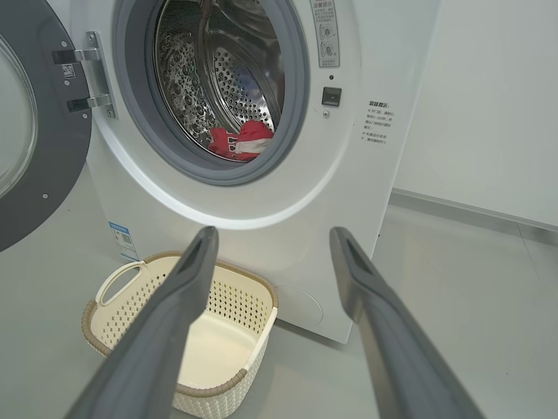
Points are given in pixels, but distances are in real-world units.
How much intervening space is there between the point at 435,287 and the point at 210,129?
631mm

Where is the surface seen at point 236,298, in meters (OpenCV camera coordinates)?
(-0.080, 0.168, 0.540)

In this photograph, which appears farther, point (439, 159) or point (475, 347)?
point (439, 159)

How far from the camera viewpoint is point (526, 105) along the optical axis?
71.3 centimetres

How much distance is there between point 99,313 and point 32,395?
0.192 m

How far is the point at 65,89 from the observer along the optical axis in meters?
0.394

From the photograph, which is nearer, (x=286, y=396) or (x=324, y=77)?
(x=324, y=77)

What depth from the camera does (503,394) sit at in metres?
0.502

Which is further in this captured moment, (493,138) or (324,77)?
(493,138)

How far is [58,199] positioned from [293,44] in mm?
414

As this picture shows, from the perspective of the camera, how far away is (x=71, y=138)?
41.9 cm

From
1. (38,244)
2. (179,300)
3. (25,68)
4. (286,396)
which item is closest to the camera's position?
(179,300)

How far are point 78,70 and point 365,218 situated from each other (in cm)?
46.6

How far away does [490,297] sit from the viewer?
27.18 inches

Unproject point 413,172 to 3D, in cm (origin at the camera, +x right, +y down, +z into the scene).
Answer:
(41.9, -11.5, 91.8)

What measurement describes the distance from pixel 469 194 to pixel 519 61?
0.366 metres

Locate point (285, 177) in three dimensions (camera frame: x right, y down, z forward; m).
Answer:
(0.008, -0.046, 0.416)

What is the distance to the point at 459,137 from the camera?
814 mm

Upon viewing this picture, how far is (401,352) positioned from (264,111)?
0.701 meters

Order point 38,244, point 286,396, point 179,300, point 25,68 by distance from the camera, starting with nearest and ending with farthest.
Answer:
point 179,300, point 25,68, point 286,396, point 38,244

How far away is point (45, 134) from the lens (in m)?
0.383

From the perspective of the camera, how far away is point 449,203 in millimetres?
929

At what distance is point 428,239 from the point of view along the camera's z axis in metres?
0.863
